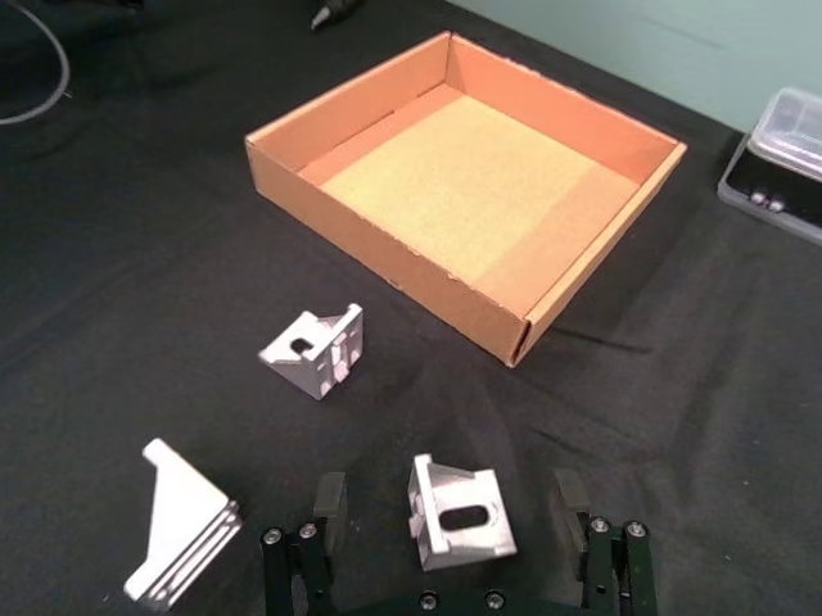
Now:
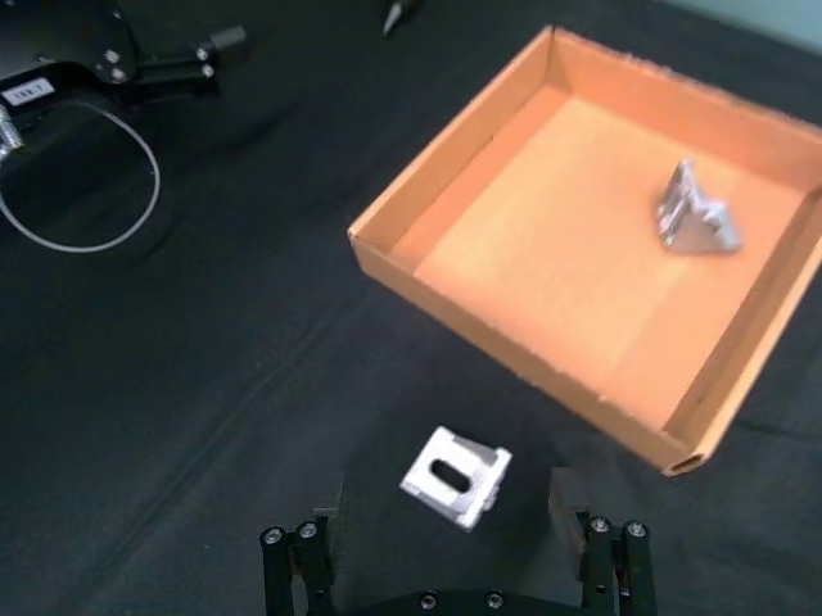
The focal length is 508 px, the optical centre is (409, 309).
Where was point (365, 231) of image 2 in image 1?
[262, 142]
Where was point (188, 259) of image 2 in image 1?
[85, 164]
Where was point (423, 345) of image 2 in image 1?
[303, 252]
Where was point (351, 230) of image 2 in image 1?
[248, 138]
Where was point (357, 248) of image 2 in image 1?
[253, 157]
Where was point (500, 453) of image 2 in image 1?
[353, 307]
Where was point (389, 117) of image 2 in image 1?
[305, 87]
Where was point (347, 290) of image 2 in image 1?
[239, 204]
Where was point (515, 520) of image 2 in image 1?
[366, 394]
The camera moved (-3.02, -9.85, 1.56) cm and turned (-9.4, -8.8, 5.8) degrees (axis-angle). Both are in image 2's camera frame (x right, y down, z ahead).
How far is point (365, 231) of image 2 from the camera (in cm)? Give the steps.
Match in image 1: (262, 142)
Lens distortion: small
Without the rotation = (262, 142) rotated by (9.4, 8.8, -5.8) degrees = (316, 64)
Disparity in y = 64 - 231 = -167 px
Pixels from centre = 64 - 309 = -245 px
Depth = (focal length * move down - pixels from centre * move ahead) / disparity = (508 * (-9.85) - (-245) * 1.56) / (-167) = (-5003.8 - (-382.2)) / (-167) = -4621.6 / (-167) = 27.7 cm
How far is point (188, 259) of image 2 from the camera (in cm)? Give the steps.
Match in image 1: (85, 164)
Lens distortion: small
Without the rotation = (85, 164) rotated by (9.4, 8.8, -5.8) degrees = (156, 115)
Disparity in y = 115 - 259 = -144 px
Pixels from centre = 115 - 309 = -194 px
Depth = (focal length * move down - pixels from centre * move ahead) / disparity = (508 * (-9.85) - (-194) * 1.56) / (-144) = (-5003.8 - (-302.64)) / (-144) = -4701.16 / (-144) = 32.6 cm
